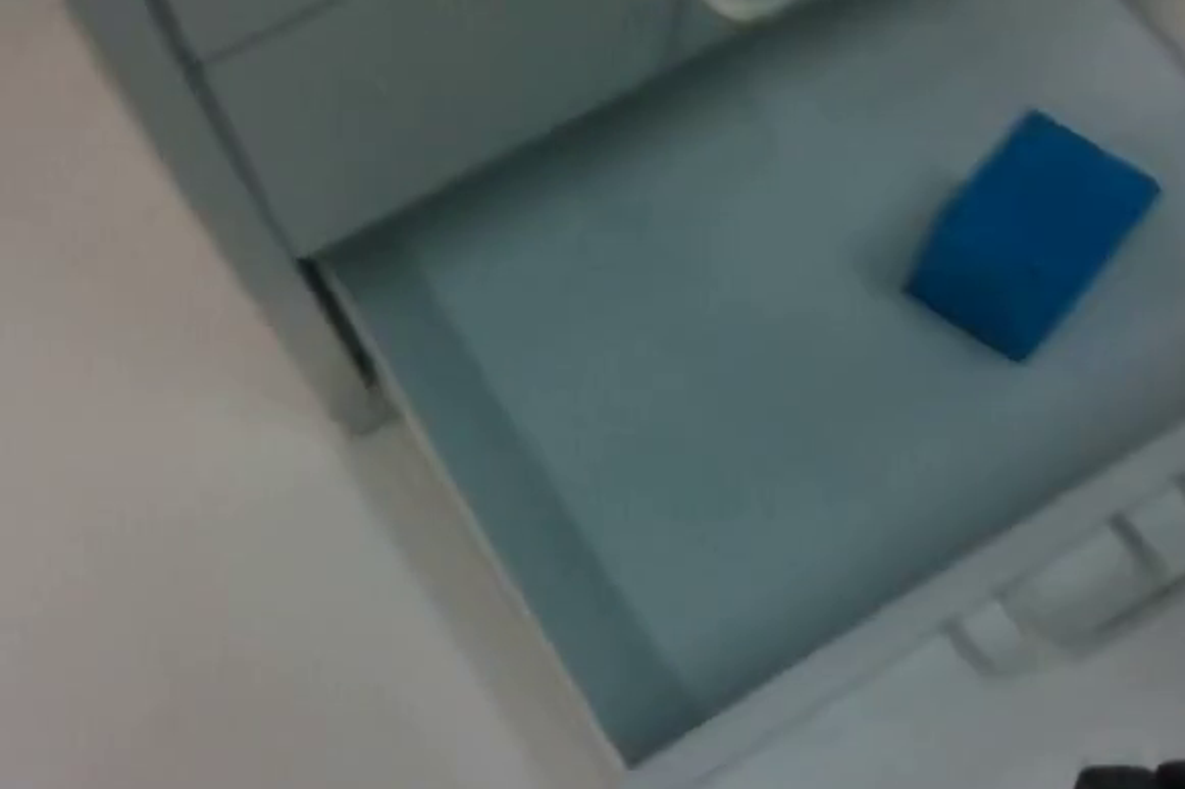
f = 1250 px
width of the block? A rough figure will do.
2 inches
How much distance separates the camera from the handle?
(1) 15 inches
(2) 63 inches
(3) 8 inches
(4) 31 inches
(1) 15 inches
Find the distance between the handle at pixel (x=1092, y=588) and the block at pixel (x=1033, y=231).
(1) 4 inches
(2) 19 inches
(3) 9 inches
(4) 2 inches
(1) 4 inches
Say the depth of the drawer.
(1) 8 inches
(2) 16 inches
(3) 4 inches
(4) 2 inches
(2) 16 inches
